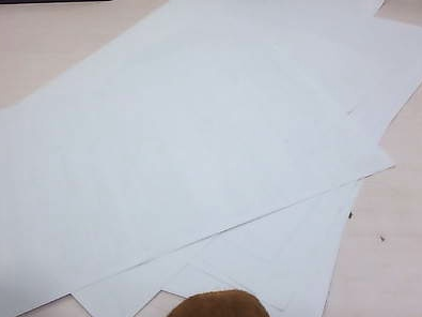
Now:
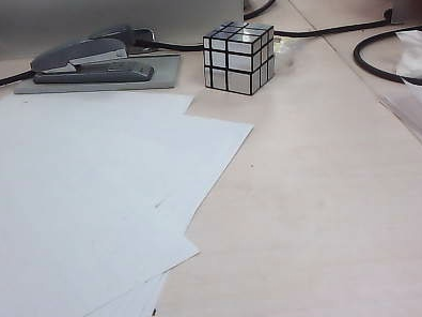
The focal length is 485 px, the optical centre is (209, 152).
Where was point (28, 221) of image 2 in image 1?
[225, 113]
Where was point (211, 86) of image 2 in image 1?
out of view
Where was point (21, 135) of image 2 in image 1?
[210, 27]
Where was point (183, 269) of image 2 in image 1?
[378, 179]
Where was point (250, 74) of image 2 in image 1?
out of view
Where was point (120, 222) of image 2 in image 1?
[312, 124]
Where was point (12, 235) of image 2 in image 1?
[212, 124]
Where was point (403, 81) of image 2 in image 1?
out of view
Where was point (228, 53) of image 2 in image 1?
out of view
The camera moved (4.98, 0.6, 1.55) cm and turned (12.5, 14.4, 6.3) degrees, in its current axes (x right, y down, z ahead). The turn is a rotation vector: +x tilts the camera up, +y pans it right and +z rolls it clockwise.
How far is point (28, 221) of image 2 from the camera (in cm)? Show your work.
In image 1: (225, 113)
Lens distortion: small
Corrected for the turn = (225, 113) rotated by (-12.5, -14.4, -6.3) degrees = (102, 225)
Shift in x = 102 - 28 = 74 px
Pixels from centre = 102 - 209 = -107 px
Depth = (focal length × move right - pixels from centre × move ahead) / shift = (485 × 4.98 - (-107) × 1.55) / 74 = (2415.3 - (-165.85)) / 74 = 2581.15 / 74 = 34.9 cm
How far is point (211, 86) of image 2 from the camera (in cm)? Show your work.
In image 1: out of view, so can't triangulate
Estimated depth ≈ 53.2 cm
